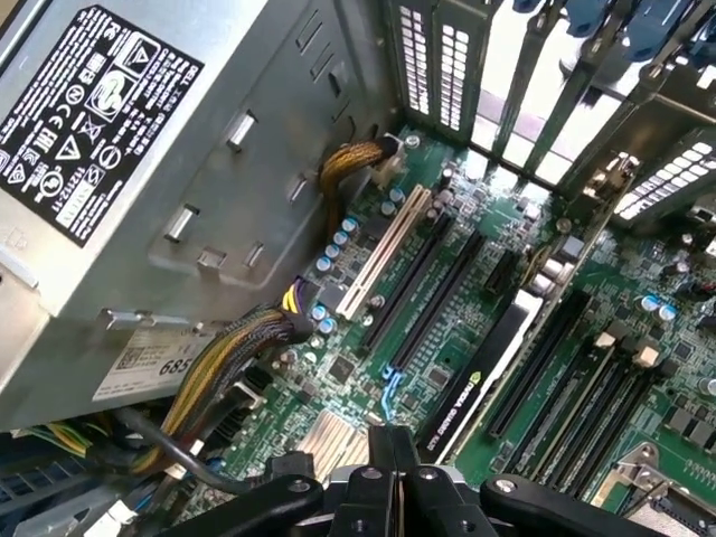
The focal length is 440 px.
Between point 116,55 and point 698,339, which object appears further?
point 698,339

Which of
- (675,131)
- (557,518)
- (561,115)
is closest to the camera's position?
(557,518)

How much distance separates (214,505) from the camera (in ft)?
0.83

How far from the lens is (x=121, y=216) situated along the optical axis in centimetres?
12.6

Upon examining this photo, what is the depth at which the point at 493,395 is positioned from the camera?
172 millimetres

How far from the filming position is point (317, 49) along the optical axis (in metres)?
0.16

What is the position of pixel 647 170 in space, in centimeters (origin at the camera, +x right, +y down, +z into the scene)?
(11.9, -4.2, 17.9)

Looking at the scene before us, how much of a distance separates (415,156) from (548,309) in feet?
0.43

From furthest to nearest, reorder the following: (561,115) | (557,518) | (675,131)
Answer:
(561,115) → (675,131) → (557,518)

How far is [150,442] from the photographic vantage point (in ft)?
0.61

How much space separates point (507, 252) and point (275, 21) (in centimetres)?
16.4

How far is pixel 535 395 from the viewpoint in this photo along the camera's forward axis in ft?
0.77

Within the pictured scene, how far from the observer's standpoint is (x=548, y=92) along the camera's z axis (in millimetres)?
176

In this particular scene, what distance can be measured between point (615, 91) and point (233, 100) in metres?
0.13

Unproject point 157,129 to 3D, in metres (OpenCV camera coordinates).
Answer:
(-0.058, -0.042, 0.127)

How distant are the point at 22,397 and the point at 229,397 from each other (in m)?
0.11

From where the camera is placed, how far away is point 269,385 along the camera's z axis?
0.26m

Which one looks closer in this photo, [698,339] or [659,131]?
[659,131]

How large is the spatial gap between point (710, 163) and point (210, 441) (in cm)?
26.2

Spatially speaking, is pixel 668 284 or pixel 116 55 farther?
pixel 668 284

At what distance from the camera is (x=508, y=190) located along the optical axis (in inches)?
9.94

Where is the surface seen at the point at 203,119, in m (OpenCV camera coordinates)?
(-0.047, -0.047, 0.132)

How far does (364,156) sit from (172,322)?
4.27 inches
